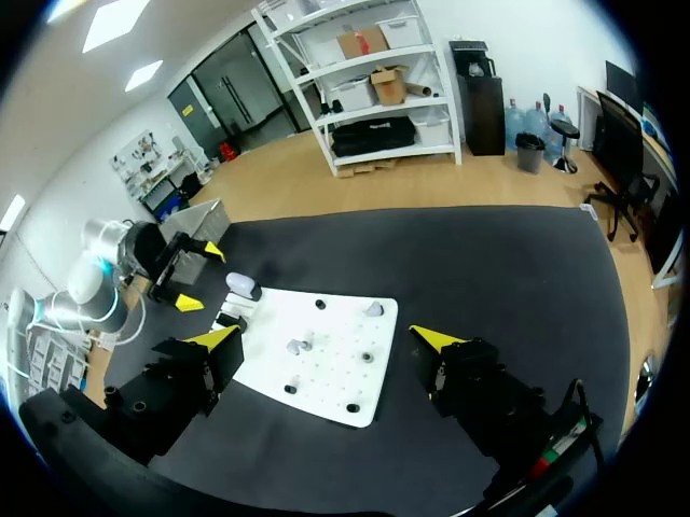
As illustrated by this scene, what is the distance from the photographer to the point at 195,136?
3.666 meters

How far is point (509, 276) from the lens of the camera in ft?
0.748

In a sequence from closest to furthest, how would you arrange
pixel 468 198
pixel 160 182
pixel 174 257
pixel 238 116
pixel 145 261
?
pixel 145 261 < pixel 174 257 < pixel 468 198 < pixel 160 182 < pixel 238 116

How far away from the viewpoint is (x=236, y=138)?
3.863 metres

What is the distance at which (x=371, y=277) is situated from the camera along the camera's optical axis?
0.315 metres

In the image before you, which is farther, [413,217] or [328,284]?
[413,217]

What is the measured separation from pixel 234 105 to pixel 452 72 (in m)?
3.577

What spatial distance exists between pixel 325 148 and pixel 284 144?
1917mm

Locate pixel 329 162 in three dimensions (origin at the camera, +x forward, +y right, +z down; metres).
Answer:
(2.009, -0.023, -0.827)

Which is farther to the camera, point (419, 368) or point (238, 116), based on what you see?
point (238, 116)

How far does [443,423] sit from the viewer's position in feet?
0.520

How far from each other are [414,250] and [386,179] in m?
1.607

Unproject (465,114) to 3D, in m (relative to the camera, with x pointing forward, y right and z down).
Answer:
(1.477, 1.163, -1.194)

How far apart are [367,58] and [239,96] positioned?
3036 mm

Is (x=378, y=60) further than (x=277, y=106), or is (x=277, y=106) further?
(x=277, y=106)

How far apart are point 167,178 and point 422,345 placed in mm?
4324

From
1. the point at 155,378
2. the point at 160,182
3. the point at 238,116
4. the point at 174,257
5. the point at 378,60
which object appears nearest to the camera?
the point at 155,378

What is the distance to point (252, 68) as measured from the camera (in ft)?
8.771

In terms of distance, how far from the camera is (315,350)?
0.265 meters

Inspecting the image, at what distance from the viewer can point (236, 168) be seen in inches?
144.39

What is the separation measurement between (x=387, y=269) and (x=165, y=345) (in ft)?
0.941

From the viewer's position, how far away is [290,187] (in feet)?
7.460

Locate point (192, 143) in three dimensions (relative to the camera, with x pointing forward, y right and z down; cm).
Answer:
(364.5, -284.0, -219.3)
